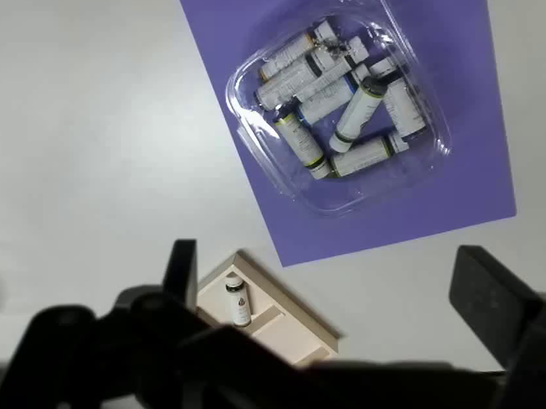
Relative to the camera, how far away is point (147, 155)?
0.530 metres

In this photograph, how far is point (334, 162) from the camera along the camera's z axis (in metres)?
0.492

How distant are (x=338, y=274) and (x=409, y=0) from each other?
1.009 feet

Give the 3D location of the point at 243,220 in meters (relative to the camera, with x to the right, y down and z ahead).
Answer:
(-0.036, 0.019, 0.560)

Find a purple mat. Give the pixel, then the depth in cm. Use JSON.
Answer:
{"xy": [470, 183], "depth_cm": 51.4}

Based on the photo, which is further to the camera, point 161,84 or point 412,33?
point 161,84

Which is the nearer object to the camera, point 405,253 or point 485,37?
point 485,37

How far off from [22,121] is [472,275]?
1.706ft

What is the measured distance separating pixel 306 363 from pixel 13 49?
1.679ft

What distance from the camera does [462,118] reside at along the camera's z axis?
0.483 m

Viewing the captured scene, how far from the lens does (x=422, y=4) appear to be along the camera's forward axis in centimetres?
43.9

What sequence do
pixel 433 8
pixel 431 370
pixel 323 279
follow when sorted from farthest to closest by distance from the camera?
pixel 323 279, pixel 433 8, pixel 431 370

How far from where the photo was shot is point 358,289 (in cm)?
59.0

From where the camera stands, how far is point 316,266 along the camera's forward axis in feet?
1.905

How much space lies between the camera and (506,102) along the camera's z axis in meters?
0.475

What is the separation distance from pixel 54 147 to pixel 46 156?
1.6 cm

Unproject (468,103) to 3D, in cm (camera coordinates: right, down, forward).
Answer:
(18.8, -9.7, 47.6)

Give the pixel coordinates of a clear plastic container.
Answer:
(433, 144)

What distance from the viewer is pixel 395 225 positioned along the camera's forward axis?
21.41 inches
